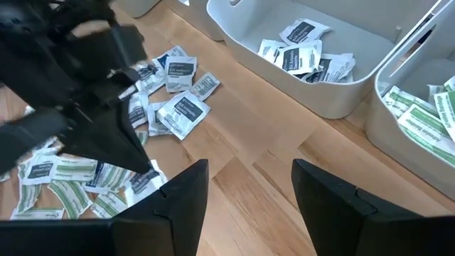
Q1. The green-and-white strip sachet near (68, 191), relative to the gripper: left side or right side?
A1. left

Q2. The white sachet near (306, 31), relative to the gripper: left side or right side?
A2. right

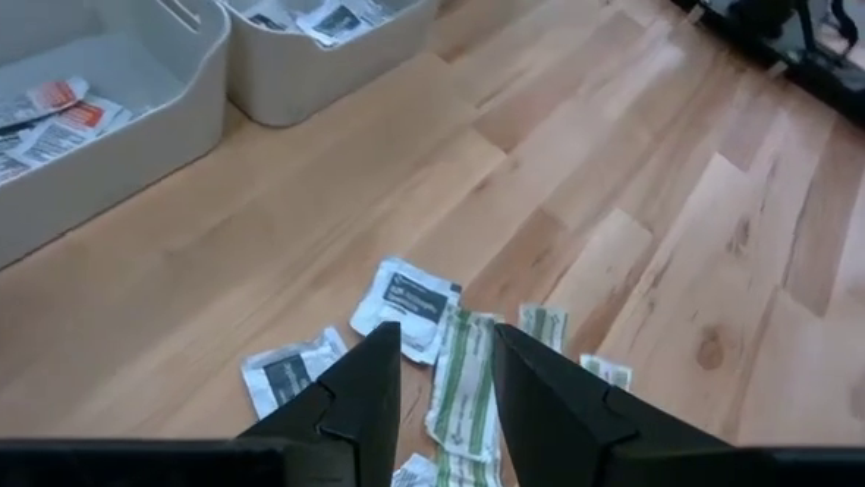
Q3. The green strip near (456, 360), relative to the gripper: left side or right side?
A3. right

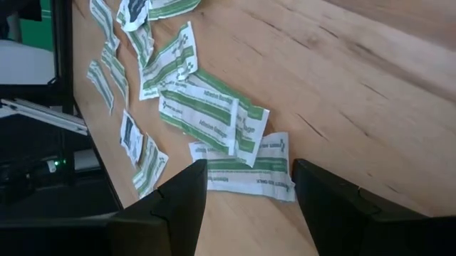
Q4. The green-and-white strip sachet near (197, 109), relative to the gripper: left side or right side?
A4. left

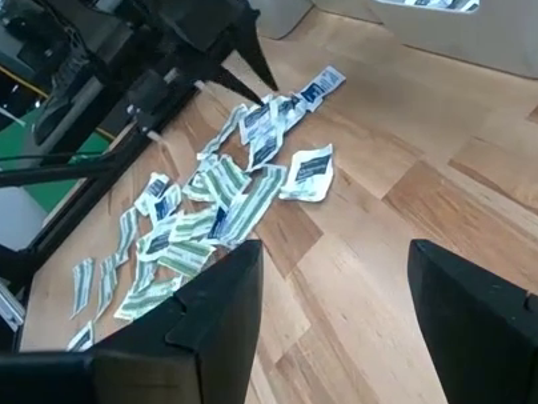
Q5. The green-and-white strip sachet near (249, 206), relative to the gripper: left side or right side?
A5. left

